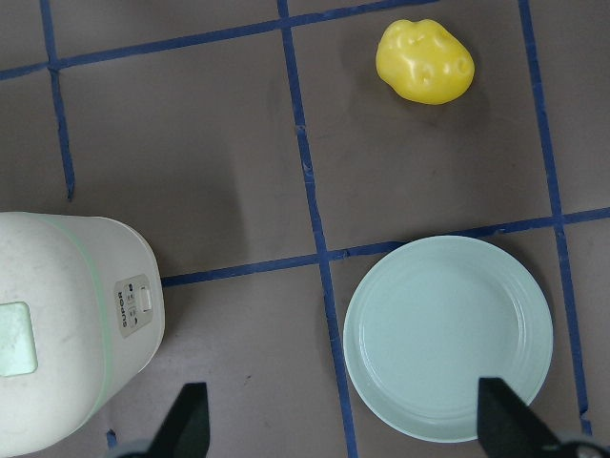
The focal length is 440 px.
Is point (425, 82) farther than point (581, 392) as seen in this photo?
No

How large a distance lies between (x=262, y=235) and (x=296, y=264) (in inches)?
1.84

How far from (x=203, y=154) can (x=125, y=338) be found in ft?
0.660

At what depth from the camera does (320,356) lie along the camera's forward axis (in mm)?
457

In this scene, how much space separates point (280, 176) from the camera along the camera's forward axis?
0.453m

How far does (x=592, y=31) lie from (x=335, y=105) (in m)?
0.268

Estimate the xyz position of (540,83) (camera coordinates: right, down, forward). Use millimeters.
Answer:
(232, -144, 443)

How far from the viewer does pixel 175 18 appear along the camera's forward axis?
0.453 m

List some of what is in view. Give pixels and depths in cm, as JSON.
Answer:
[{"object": "small control panel", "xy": [137, 302], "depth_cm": 36.7}]

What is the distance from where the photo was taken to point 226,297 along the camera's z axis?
1.502ft

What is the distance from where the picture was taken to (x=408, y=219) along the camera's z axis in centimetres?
45.1

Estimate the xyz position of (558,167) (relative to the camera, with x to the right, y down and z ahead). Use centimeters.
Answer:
(25.0, -5.9, 44.5)

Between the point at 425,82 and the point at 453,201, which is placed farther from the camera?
the point at 453,201

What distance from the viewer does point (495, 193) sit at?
0.448m

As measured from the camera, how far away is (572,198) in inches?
17.53

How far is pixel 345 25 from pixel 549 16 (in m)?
0.205

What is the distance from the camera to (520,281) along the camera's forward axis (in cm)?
43.4
